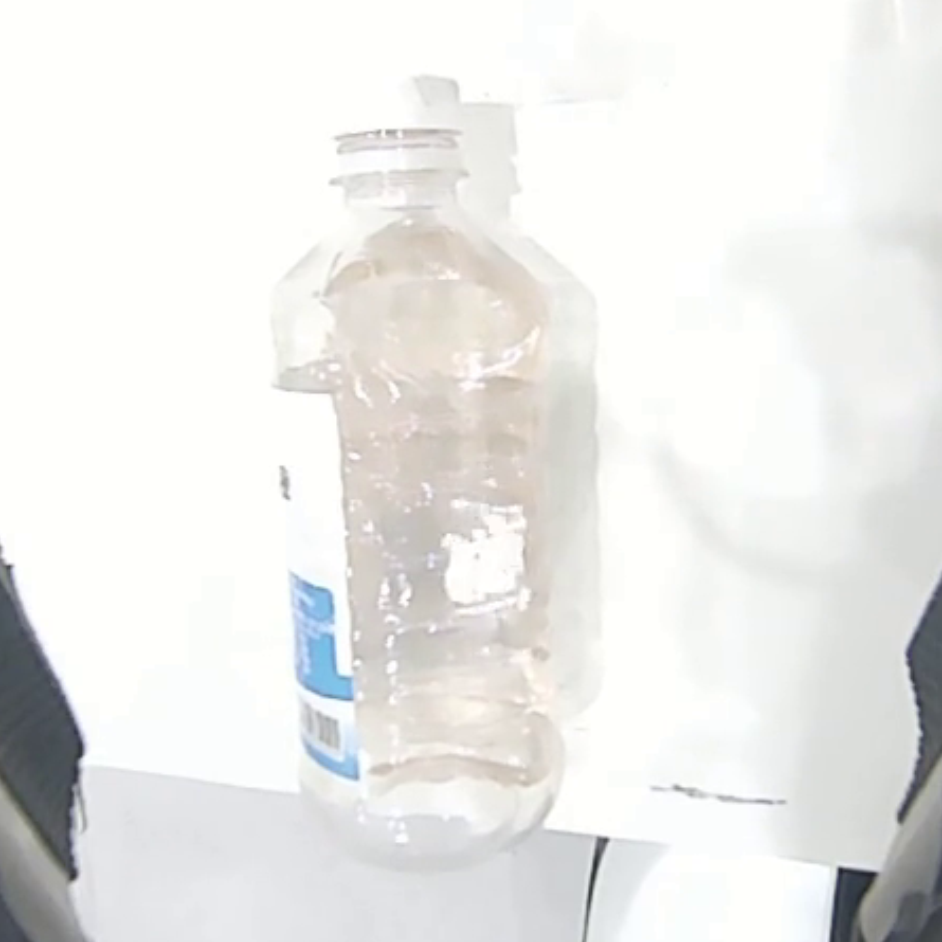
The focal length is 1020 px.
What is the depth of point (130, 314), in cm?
28.6
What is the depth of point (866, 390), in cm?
25.0
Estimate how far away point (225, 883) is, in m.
1.115
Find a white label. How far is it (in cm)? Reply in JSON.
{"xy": [312, 466], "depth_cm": 22.2}
